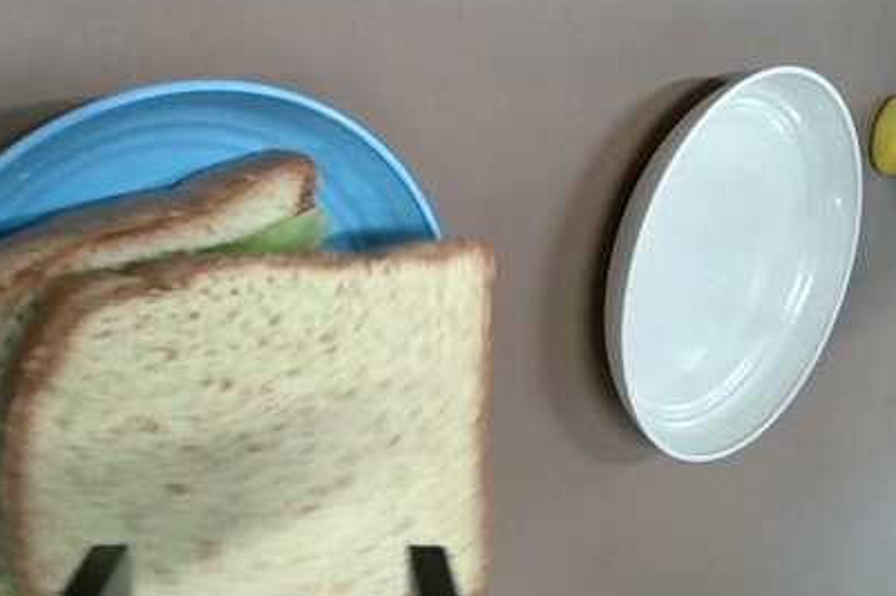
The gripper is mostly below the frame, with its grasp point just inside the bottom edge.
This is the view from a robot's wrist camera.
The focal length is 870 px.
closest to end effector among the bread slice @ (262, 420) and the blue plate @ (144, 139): the bread slice
